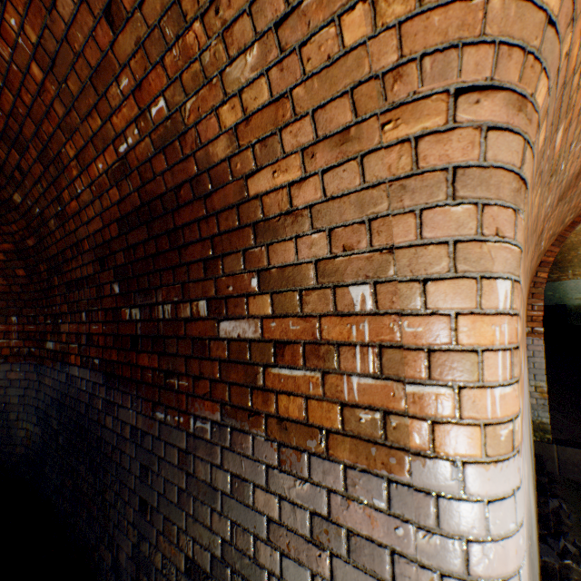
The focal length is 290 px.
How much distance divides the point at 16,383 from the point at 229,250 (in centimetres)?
390

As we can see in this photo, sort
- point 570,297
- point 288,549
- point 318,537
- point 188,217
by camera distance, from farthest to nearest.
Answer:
point 570,297 → point 188,217 → point 288,549 → point 318,537

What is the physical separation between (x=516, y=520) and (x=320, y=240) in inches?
36.3

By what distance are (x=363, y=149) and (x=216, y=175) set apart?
659mm

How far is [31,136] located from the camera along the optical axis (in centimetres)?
204

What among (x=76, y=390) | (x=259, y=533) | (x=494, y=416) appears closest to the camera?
(x=494, y=416)

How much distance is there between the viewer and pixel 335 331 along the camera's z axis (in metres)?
0.93

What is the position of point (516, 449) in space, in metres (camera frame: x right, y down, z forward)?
(0.61, 0.43, 0.78)

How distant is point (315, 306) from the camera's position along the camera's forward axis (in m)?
0.98

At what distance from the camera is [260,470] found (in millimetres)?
1121

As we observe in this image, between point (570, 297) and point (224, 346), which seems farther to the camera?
point (570, 297)

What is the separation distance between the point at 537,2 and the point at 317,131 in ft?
1.91

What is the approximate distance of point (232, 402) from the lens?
124cm

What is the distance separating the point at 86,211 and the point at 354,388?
7.29ft

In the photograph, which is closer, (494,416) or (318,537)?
(494,416)

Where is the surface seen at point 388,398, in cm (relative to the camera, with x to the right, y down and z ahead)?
(28, 30, 82)

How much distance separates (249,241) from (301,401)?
0.64 m

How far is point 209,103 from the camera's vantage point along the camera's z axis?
1146mm

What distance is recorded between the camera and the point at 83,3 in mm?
1249

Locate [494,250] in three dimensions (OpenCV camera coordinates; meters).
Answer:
(0.52, -0.10, 0.75)

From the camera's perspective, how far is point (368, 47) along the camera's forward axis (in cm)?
78

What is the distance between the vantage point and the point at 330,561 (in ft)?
2.99

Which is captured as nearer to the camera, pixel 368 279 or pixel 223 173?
pixel 368 279
